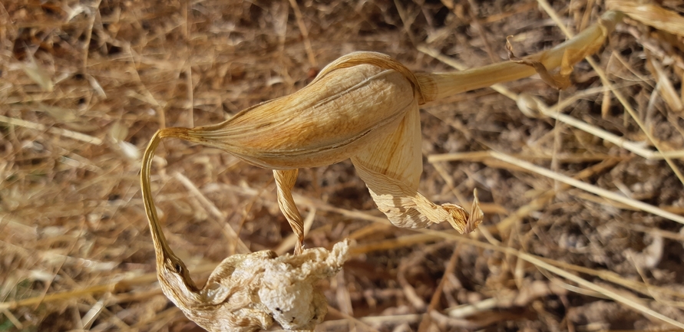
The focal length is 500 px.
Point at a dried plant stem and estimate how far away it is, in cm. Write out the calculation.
Location: (522, 70)
Edges: (433, 97), (622, 18)
Apparent size = √((622 - 433)² + (97 - 18)²) = 205 px
Real size ≈ 3.9 cm
Depth = focal length · real size / apparent size = 500 · 3.9 / 205 = 9.5 cm
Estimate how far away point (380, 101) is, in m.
0.08
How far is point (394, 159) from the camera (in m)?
0.09
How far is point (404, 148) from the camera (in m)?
0.09
